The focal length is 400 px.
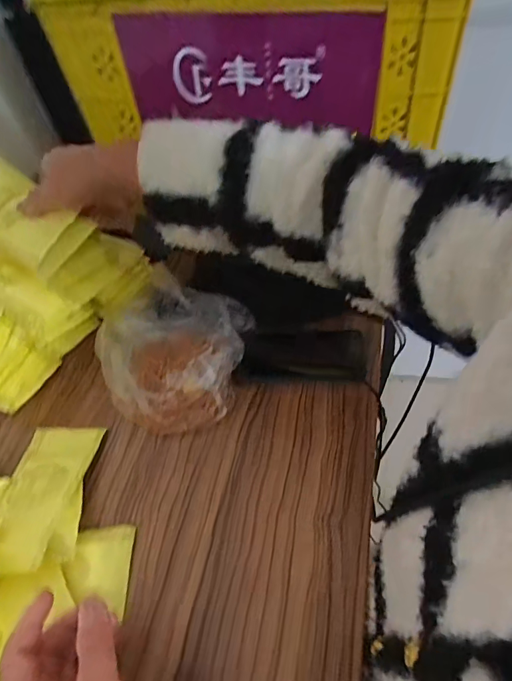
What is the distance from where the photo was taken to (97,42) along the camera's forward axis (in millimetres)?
551

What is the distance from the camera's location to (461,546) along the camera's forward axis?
0.193m

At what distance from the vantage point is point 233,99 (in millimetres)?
555

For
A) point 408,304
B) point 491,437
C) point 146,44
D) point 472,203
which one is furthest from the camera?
point 146,44

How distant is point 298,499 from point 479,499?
21.5 cm

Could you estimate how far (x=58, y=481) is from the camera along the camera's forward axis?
0.416 meters

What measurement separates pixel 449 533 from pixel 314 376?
0.344 meters

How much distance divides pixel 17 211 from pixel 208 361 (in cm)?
24.9

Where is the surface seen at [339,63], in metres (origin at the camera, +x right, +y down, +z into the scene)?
(0.095, -0.286, 0.520)

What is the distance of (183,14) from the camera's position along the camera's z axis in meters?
0.520

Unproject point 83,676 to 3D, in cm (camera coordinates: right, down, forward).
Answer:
(-10.4, 20.2, 20.9)

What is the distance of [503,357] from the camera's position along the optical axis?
189 mm

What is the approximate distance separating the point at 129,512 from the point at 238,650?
0.567 ft

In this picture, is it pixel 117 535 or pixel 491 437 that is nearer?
pixel 491 437

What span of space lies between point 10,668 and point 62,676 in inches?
1.62

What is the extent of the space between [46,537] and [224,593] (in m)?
0.178

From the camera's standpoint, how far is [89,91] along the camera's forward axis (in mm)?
580

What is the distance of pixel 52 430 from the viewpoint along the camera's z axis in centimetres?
47.4

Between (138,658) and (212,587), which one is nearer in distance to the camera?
(138,658)

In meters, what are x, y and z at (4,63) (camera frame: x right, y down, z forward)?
(-0.433, -0.455, 0.882)

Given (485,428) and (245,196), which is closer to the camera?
(485,428)

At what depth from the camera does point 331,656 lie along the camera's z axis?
0.279 metres

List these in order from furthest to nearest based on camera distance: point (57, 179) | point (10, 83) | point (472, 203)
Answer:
point (10, 83), point (57, 179), point (472, 203)
